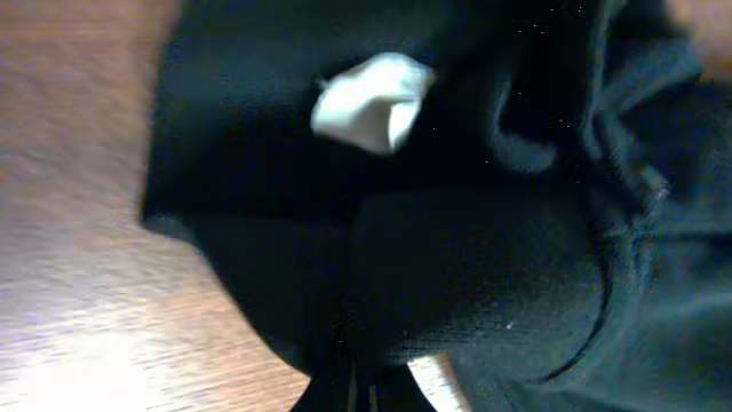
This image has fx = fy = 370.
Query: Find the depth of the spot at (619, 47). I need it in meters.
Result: 0.125
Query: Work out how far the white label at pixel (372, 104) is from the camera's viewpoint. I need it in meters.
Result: 0.110
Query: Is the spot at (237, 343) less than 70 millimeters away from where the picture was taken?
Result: No.
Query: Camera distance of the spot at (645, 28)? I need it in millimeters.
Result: 127
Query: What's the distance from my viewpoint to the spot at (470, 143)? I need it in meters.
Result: 0.116
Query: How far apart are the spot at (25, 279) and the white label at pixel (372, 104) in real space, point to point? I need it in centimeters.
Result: 11.0
